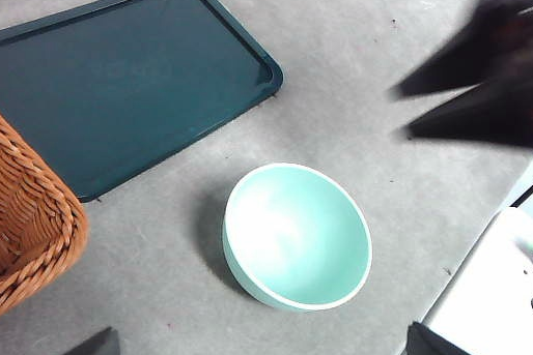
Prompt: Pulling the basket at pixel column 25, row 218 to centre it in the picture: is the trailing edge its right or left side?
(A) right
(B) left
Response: B

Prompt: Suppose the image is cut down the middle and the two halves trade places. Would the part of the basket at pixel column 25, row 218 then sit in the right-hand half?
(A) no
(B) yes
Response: B

